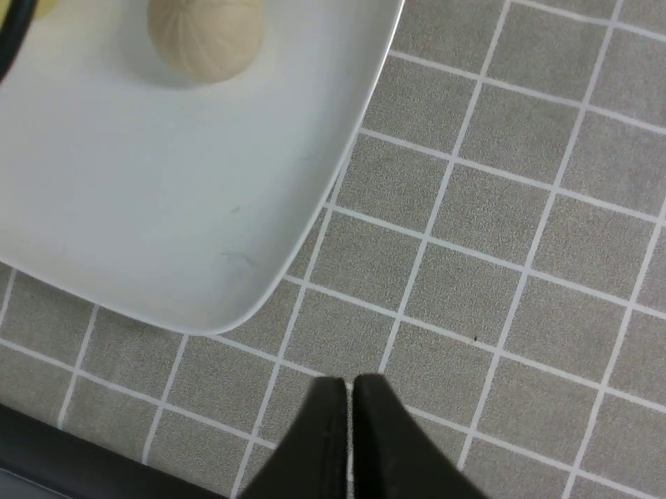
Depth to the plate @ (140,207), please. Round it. 32 centimeters.
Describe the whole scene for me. The view looks down on a grey surface with a grid of white lines. A white plate with rounded corners sits at the upper left, with a round beige item that looks like a steamed bun on it and a bit of something yellow near the corner. Dark parts, probably the gripper's, show at the bottom and left edges.
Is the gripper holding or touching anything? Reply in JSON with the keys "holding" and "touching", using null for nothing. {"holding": null, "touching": null}
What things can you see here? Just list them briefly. A white plate, a beige bun-like item, part of something yellow, a grey checked cloth and dark gripper parts.
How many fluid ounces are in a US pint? 16 US fluid ounces
